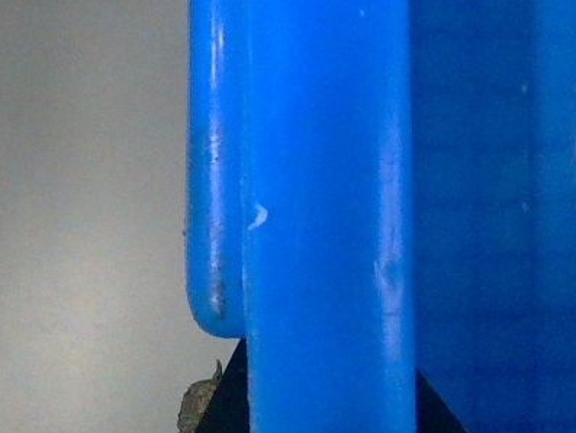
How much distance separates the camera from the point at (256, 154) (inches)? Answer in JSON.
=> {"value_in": 2.5}
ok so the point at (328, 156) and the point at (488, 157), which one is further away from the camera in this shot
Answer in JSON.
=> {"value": "point at (488, 157)"}
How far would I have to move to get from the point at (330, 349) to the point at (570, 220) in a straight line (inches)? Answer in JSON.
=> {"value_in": 7.5}
